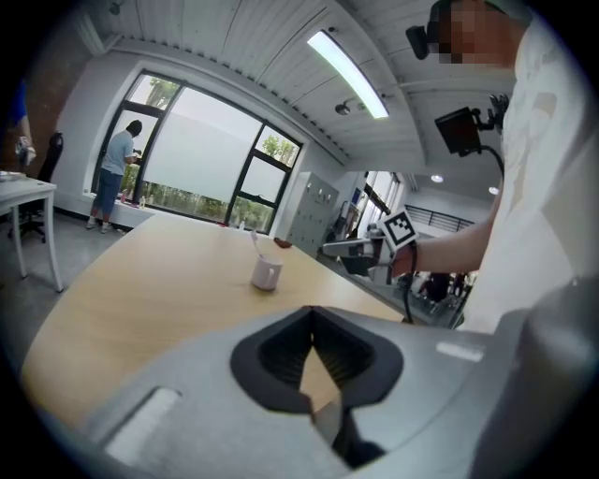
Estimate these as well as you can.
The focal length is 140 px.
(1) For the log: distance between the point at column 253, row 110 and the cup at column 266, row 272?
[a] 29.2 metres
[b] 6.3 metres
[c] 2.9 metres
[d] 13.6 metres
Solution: c
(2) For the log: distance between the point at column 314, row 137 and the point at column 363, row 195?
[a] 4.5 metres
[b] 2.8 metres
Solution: b
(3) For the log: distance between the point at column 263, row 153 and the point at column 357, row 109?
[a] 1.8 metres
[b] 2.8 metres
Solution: a
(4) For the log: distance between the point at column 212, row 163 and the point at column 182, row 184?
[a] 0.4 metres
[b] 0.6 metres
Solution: b
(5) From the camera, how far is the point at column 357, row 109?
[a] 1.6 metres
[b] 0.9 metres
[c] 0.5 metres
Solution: a
